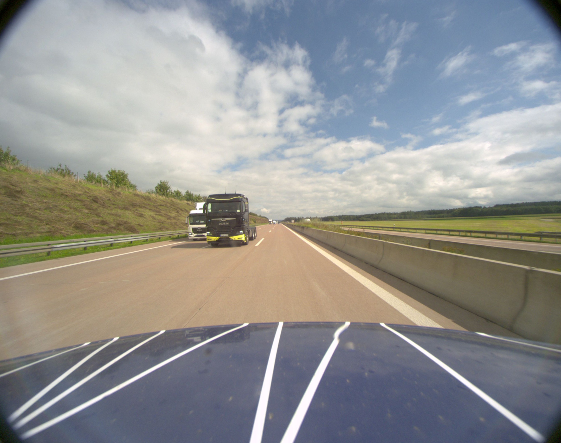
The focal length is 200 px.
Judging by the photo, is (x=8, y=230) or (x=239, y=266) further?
(x=8, y=230)

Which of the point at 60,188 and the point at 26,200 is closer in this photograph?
the point at 26,200

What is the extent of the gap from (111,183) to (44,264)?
36.3m

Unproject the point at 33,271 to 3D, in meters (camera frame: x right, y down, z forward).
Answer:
(-10.31, 1.97, 8.18)

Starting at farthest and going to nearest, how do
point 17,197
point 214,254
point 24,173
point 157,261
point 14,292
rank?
point 24,173 > point 17,197 > point 214,254 > point 157,261 > point 14,292

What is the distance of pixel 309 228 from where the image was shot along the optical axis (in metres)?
21.6

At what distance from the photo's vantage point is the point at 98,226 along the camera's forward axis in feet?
64.5

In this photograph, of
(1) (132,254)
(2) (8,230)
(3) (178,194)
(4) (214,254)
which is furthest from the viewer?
(3) (178,194)

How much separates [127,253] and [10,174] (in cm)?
1864

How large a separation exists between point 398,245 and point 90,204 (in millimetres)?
30576

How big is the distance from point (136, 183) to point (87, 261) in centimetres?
4359

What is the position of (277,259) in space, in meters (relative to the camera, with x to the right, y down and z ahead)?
(-0.18, 1.58, 8.76)

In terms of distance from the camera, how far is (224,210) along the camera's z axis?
1455 cm

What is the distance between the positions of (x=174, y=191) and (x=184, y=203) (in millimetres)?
11531

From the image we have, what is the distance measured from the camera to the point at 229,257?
9694 millimetres

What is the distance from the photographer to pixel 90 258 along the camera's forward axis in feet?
36.3

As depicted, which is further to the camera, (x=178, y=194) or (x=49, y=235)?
(x=178, y=194)

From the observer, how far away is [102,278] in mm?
6558

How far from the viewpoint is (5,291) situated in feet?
18.1

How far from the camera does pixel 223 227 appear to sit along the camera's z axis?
12.5 m

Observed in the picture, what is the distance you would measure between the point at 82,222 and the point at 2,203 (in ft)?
15.0

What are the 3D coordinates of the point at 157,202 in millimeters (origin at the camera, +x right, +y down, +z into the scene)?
(-24678, -4176, 39103)

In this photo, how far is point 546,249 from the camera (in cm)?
1185
